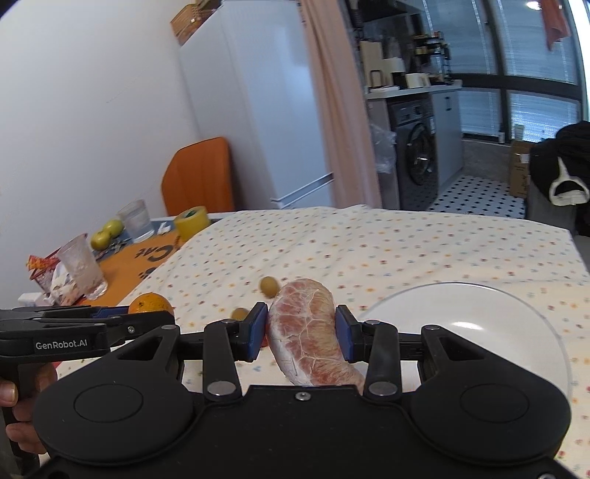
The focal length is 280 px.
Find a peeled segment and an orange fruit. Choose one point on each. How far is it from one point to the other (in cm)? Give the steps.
Peeled segment: at (299, 325), depth ≈ 11.8 cm
Orange fruit: at (148, 301), depth ≈ 18.6 cm
Offset across the image ≈ 11.9 cm
Depth offset = 18.6 − 11.8 = 6.8 cm
Total distance = √(offset across the image² + depth offset²) = √(11.9² + 6.8²) = 13.7 cm
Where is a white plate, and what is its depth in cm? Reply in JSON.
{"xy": [488, 316], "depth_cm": 21.0}
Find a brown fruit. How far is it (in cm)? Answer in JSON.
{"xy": [269, 285], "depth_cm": 34.4}
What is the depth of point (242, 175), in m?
1.150
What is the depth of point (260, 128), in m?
0.945
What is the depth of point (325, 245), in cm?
43.0
